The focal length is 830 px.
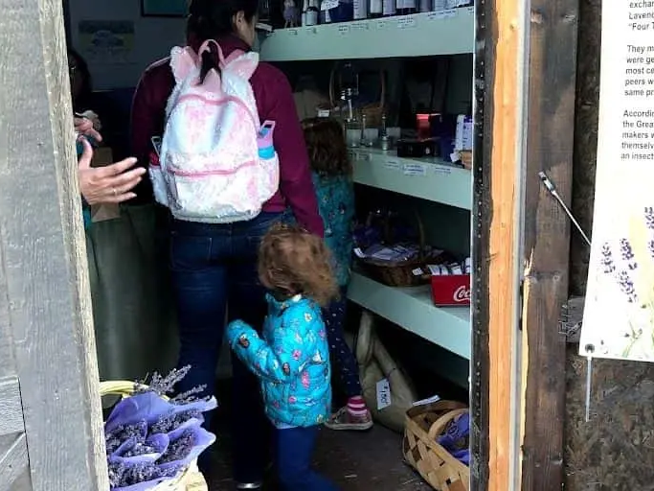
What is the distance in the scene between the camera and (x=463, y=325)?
298 centimetres

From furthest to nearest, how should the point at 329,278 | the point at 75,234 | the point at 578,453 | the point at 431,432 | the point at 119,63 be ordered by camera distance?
the point at 119,63 > the point at 431,432 > the point at 329,278 > the point at 578,453 > the point at 75,234

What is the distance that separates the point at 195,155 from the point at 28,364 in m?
1.07

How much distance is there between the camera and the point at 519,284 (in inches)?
74.9

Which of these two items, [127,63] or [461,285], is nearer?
[461,285]

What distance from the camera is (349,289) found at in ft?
12.1

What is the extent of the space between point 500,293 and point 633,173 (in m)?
0.40

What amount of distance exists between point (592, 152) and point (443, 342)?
142 cm

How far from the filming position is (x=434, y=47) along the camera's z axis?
2.88 meters

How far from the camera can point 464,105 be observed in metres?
3.65

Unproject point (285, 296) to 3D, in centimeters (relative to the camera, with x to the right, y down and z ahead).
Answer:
(-13, 16, 252)

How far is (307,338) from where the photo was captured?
8.18ft

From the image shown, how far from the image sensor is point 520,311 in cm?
191

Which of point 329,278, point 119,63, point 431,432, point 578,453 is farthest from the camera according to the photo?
point 119,63

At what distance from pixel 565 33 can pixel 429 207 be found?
7.19 ft

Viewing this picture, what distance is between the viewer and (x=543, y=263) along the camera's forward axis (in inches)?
73.3

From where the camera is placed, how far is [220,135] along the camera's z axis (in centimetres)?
249

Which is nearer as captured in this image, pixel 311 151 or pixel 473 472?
pixel 473 472

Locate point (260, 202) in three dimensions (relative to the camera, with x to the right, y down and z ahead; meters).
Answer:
(-0.21, -0.13, 2.61)

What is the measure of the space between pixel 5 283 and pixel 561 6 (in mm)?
1250

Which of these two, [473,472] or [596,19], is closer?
[596,19]

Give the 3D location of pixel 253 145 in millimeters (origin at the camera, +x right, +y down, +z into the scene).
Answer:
(-227, -308, 2547)

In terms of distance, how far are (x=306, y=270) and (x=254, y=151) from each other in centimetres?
41
